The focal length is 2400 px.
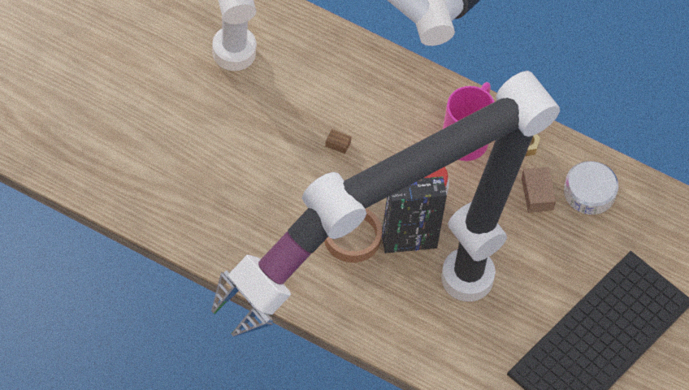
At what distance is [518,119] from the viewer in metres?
3.37

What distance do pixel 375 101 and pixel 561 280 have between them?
0.44 metres

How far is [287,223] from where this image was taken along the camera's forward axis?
3836 millimetres

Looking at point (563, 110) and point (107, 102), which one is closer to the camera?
point (107, 102)

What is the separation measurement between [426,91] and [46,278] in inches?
46.37

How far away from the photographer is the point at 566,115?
508.8 centimetres

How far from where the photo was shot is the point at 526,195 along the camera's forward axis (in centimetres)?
387.1

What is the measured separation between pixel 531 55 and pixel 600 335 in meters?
1.50

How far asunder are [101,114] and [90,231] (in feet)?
3.28

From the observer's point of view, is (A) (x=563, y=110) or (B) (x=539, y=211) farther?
(A) (x=563, y=110)

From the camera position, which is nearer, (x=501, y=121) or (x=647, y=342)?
(x=501, y=121)

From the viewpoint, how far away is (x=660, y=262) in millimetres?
3837

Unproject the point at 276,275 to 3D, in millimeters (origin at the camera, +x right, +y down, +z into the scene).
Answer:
(-94, 111, 3338)

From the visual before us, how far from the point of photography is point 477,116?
3.36 metres

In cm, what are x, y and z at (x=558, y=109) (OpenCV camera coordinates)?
(30.2, -12.1, 338.3)

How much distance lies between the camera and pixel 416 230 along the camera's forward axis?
148.17 inches

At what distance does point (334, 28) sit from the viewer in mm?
4026
